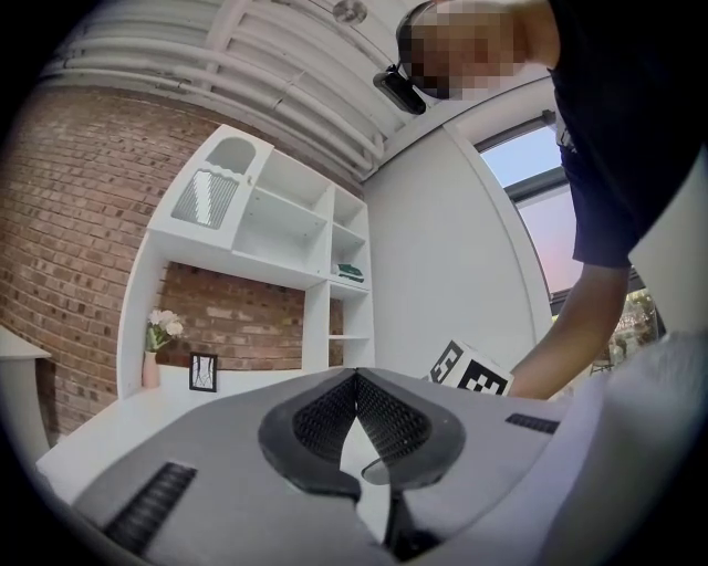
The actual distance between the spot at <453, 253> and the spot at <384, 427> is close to 1.100 meters.
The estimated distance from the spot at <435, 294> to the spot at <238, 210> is 1.113 meters.
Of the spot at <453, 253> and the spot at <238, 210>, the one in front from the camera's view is the spot at <238, 210>.
